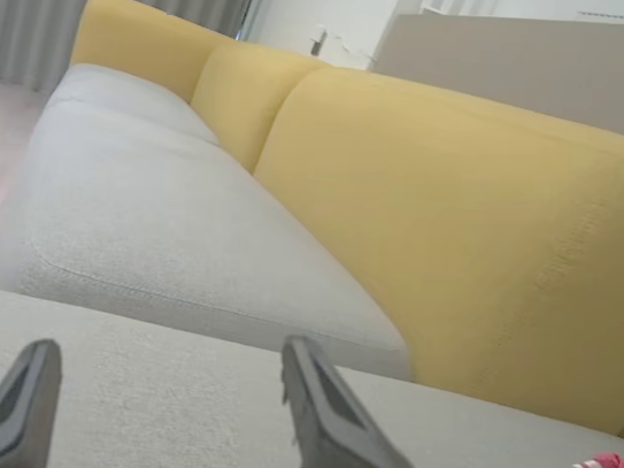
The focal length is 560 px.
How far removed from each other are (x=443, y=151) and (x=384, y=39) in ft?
3.790

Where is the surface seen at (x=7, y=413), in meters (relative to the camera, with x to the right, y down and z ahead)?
(-0.046, 0.027, 0.076)

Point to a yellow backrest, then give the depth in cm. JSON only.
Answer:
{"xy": [501, 235], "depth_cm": 82.2}

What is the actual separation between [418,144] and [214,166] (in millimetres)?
436

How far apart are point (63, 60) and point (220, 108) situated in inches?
70.54

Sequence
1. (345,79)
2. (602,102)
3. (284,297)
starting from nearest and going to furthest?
(284,297)
(602,102)
(345,79)

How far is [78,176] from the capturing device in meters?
0.829

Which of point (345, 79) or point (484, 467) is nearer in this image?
point (484, 467)

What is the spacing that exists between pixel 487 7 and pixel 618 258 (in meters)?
1.493

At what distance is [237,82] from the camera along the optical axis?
2.165 metres

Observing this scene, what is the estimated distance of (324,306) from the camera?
76.6 centimetres

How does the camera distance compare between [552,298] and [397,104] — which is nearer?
[552,298]

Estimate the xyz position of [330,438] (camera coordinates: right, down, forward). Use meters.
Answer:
(0.003, 0.029, 0.079)

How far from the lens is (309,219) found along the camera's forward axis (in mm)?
1312

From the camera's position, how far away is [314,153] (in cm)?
141.6

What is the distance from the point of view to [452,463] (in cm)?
44.1

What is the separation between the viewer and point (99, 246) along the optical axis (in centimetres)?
62.8

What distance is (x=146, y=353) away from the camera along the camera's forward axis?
405mm
